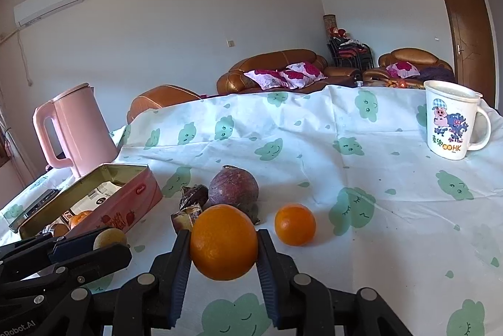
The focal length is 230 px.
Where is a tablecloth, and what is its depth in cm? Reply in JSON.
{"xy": [384, 181], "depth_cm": 20.9}
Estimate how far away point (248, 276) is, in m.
0.17
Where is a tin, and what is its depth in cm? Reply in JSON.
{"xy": [130, 198], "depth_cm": 26.3}
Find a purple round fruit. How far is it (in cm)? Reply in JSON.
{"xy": [232, 189], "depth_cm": 21.1}
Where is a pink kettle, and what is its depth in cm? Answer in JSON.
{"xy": [71, 131], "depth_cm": 44.9}
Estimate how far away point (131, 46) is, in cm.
207.7
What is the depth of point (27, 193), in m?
0.44
